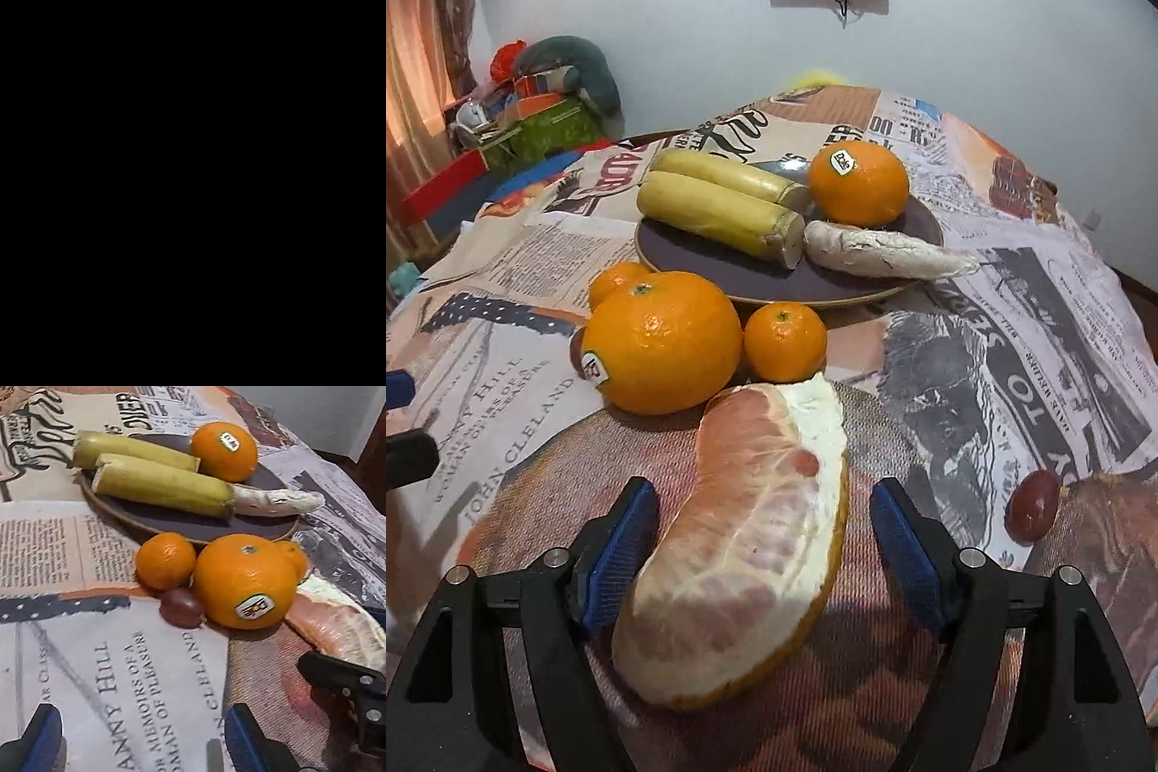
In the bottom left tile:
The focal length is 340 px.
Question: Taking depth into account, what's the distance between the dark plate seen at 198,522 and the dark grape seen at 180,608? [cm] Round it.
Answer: Approx. 10 cm.

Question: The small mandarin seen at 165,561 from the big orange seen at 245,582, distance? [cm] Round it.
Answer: Approx. 5 cm.

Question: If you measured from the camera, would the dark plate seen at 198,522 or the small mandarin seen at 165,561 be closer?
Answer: The small mandarin.

